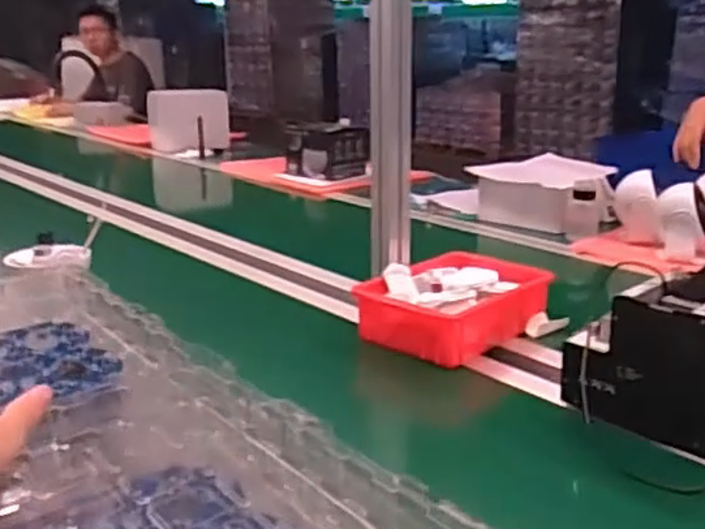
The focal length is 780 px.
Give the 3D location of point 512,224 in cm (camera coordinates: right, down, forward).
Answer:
(35.0, -8.7, 169.3)

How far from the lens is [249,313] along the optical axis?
51.82 inches

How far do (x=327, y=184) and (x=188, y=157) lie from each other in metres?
0.838

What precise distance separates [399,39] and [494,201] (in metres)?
0.745

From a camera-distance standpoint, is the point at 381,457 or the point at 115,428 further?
the point at 381,457

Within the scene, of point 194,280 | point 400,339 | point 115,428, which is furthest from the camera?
point 194,280

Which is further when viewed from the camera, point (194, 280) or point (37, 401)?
point (194, 280)

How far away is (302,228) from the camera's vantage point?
2.376 m

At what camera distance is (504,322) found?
3.405 feet

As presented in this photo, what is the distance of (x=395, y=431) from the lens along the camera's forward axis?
3.949 feet

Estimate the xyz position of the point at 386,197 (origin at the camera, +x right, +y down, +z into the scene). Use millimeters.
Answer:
(48, -95, 1107)

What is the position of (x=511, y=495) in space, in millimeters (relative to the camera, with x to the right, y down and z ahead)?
(207, 301, 1008)

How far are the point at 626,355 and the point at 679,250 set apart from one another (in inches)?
25.76

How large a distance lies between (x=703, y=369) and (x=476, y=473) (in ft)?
1.399

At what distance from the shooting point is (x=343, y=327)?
123.3 cm

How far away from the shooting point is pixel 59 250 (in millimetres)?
1228

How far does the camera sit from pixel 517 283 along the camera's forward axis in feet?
3.526

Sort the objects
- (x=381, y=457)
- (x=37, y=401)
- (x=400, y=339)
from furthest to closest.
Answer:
(x=381, y=457) > (x=400, y=339) > (x=37, y=401)

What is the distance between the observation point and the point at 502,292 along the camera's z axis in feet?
3.443

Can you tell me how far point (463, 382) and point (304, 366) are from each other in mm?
339

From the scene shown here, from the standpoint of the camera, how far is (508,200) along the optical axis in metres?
1.713

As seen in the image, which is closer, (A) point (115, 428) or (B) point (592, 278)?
(A) point (115, 428)

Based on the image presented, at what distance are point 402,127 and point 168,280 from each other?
525 millimetres
